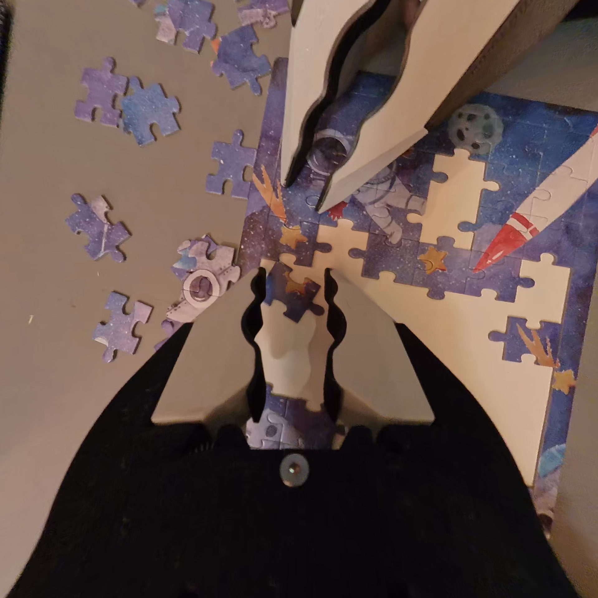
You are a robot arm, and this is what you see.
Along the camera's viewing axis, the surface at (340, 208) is 15.5 centimeters out.
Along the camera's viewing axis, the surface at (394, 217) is 15.5 centimeters out.
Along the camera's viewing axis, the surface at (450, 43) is 8.8 centimeters out.
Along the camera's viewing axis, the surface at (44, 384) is 15.5 centimeters out.
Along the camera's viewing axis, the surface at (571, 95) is 15.4 centimeters out.
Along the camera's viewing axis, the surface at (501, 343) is 15.5 centimeters out.
